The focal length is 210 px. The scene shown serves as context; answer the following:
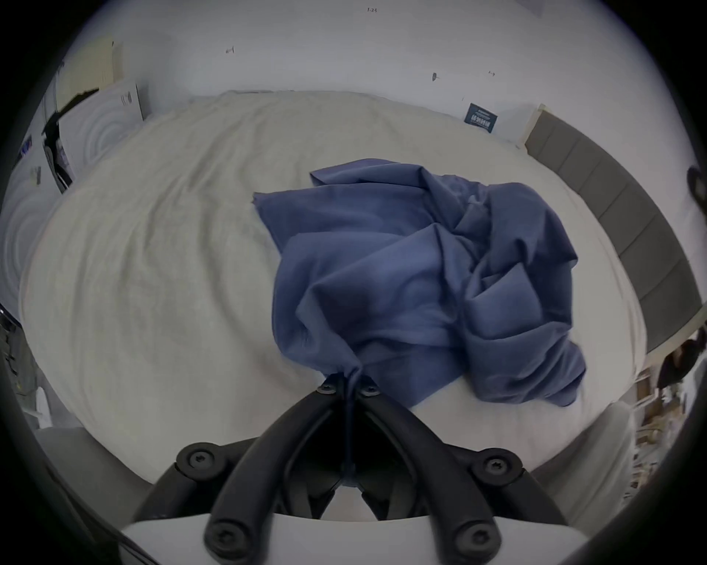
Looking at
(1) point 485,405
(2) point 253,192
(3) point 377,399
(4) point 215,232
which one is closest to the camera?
(3) point 377,399

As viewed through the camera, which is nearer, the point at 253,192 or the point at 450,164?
the point at 253,192

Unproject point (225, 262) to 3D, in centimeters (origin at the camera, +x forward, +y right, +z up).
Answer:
(16.2, -11.3, 1.8)

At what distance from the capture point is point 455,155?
1.139ft

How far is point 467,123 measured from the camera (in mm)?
769

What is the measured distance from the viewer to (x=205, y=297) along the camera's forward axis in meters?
0.144

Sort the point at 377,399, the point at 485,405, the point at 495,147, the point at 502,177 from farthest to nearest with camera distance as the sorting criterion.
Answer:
1. the point at 495,147
2. the point at 502,177
3. the point at 485,405
4. the point at 377,399

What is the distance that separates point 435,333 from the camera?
0.507 ft

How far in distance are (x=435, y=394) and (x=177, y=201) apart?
33.9 cm

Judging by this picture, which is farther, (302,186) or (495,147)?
(495,147)

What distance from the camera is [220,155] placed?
0.241 m

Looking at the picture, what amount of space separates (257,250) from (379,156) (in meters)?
0.233

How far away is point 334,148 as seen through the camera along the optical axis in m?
0.277

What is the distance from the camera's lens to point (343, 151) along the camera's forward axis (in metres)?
0.272

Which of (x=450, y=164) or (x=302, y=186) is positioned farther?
(x=450, y=164)

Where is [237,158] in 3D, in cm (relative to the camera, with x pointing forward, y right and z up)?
(23.7, -16.8, 18.1)

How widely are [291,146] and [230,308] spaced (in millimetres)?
259

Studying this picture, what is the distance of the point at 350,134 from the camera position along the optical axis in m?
0.314

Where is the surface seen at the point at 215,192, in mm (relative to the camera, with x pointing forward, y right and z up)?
(198, -163, 107)

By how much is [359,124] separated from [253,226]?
1.142 ft

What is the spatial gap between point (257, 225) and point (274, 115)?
15.23 inches

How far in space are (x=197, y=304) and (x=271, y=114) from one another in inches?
18.66

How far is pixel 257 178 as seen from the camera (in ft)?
0.714
